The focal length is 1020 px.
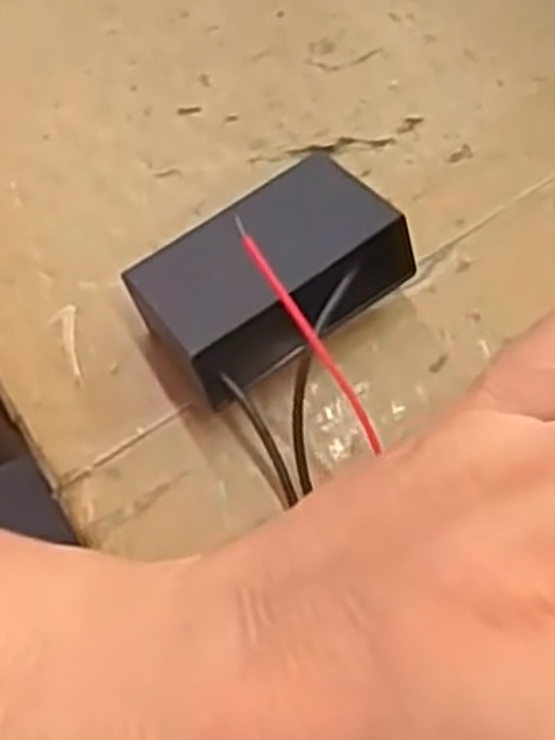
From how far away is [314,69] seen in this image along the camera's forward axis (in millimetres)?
235

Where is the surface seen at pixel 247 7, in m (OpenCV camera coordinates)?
(-0.008, -0.089, 0.243)

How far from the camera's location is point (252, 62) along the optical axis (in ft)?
0.78

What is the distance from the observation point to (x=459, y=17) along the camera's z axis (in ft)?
0.79

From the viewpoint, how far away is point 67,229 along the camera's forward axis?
22.1cm

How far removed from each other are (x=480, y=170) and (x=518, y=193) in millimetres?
10

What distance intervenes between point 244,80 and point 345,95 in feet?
0.08

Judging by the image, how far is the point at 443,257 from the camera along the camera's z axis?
215 mm

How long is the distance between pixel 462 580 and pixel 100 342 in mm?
111

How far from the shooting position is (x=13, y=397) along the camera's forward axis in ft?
0.69

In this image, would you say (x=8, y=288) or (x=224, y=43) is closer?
(x=8, y=288)

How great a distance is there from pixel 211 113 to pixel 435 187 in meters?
0.05

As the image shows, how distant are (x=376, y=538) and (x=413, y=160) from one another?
11.5 centimetres

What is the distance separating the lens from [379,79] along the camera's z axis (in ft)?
0.76

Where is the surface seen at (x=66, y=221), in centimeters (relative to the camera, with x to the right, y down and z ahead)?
(-4.5, -3.2, 22.2)

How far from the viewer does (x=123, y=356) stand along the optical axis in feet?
0.69

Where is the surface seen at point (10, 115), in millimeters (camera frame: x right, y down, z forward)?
(-61, -58, 233)

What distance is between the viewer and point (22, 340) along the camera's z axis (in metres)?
0.21
